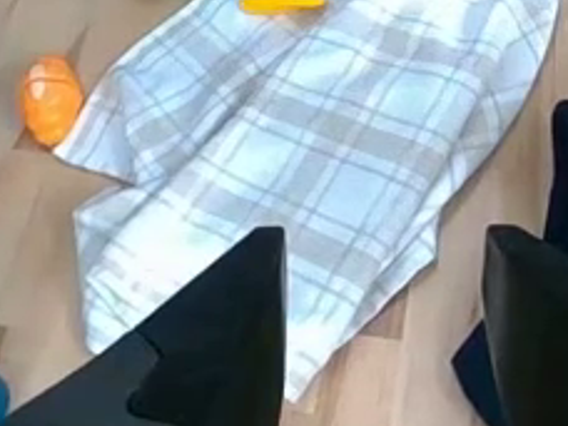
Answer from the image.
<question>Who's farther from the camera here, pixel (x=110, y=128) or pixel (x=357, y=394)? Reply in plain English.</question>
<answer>Pixel (x=110, y=128) is further away.</answer>
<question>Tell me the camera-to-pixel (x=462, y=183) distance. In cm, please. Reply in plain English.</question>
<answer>Depth: 51 cm.</answer>
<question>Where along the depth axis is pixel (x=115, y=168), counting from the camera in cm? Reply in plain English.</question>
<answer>Roughly 57 cm from the viewpoint.</answer>
